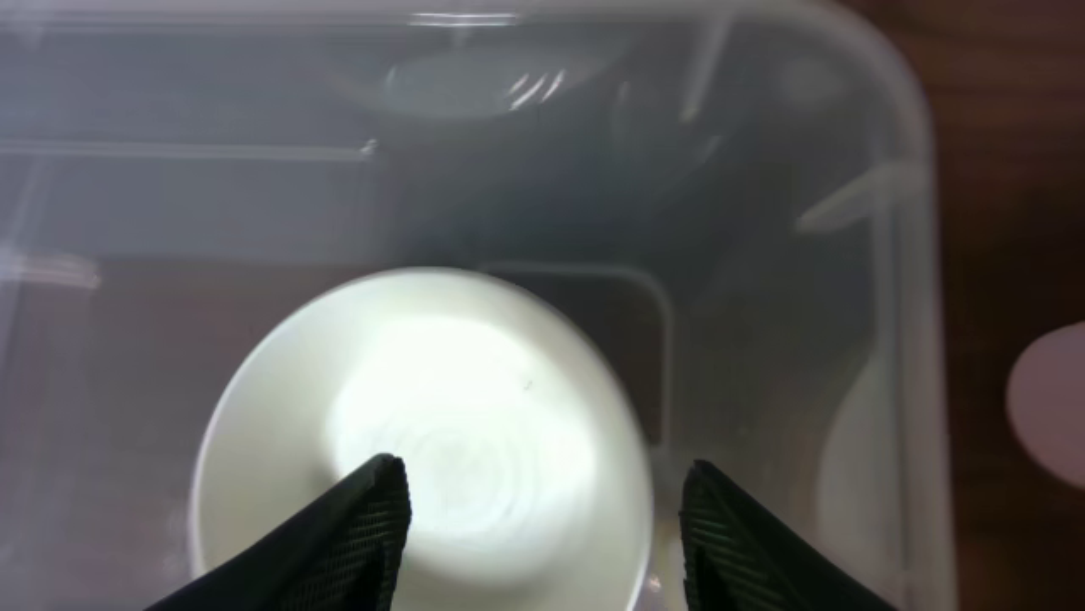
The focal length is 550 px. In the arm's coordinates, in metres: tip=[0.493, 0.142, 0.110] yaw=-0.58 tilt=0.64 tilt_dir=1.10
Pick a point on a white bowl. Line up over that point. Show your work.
White bowl: pixel (480, 381)
Where the gripper would land: (560, 464)
Offset right in the picture: about -0.028 m
Offset up in the picture: about 0.027 m
Picture right, in the arm's axes = (cos(yaw), sin(yaw)) = (cos(-0.58), sin(-0.58)) = (0.836, -0.548)
Picture up, in the arm's axes = (-sin(yaw), cos(yaw)) = (0.548, 0.836)
Move = offset right * picture right + offset up * picture up = -0.028 * (0.836, -0.548) + 0.027 * (0.548, 0.836) = (-0.009, 0.038) m
Goal = tip + move = (0.493, 0.142) + (-0.009, 0.038) = (0.484, 0.180) m
Length of the move = sqrt((-0.009)^2 + 0.038^2) = 0.039 m
Already lined up (within 0.02 m)? 0.039 >= 0.02, so no
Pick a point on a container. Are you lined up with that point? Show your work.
Container: pixel (265, 150)
Where the gripper would land: (560, 464)
Offset right in the picture: about -0.127 m
Offset up in the picture: about 0.126 m
Picture right, in the arm's axes = (cos(yaw), sin(yaw)) = (cos(-0.58), sin(-0.58)) = (0.836, -0.548)
Picture up, in the arm's axes = (-sin(yaw), cos(yaw)) = (0.548, 0.836)
Move = offset right * picture right + offset up * picture up = -0.127 * (0.836, -0.548) + 0.126 * (0.548, 0.836) = (-0.037, 0.175) m
Goal = tip + move = (0.493, 0.142) + (-0.037, 0.175) = (0.456, 0.317) m
Length of the move = sqrt((-0.037)^2 + 0.175^2) = 0.179 m
Lined up (within 0.02 m)? 0.179 >= 0.02, so no
